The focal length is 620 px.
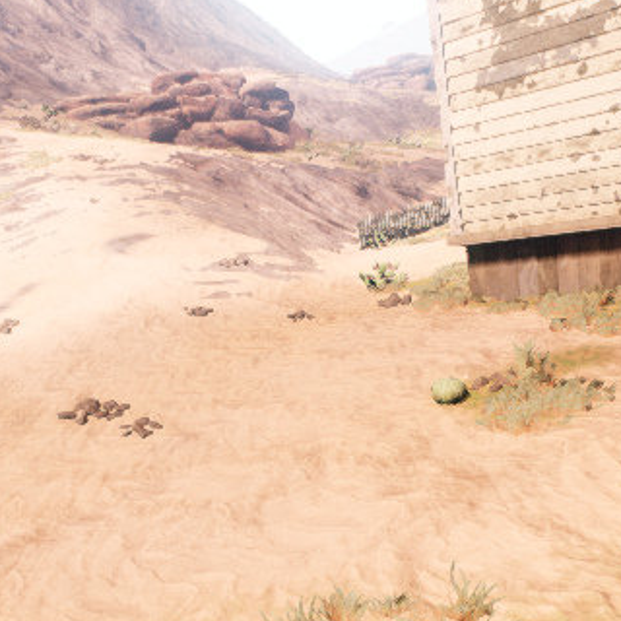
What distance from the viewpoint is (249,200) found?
22272 millimetres

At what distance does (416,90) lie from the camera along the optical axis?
2665 inches

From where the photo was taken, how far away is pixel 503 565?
10.1ft

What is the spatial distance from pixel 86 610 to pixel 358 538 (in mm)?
1646

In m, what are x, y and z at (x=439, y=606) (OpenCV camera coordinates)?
(0.64, 1.46, 2.83)

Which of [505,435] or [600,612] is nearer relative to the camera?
[600,612]

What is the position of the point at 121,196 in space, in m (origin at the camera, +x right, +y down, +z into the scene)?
(-5.45, -3.08, 19.23)

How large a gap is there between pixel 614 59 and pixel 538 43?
962 mm

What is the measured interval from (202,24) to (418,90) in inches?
974

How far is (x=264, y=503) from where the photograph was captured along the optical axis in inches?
171

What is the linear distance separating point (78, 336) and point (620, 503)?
30.4 ft

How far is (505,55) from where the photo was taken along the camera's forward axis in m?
8.72

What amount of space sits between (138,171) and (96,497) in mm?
18018

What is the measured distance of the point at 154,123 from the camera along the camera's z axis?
3164 centimetres

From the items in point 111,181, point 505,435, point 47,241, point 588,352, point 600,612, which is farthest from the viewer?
point 111,181

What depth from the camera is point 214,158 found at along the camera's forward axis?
2505 cm

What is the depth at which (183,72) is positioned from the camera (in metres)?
40.7

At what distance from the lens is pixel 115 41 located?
58.8m

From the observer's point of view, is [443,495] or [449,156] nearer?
[443,495]

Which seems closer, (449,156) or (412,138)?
(449,156)

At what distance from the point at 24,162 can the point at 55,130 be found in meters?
5.55

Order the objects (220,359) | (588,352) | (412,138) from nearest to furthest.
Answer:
(588,352) < (220,359) < (412,138)

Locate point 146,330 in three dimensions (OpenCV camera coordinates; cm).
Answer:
(-275, 43, 1074)
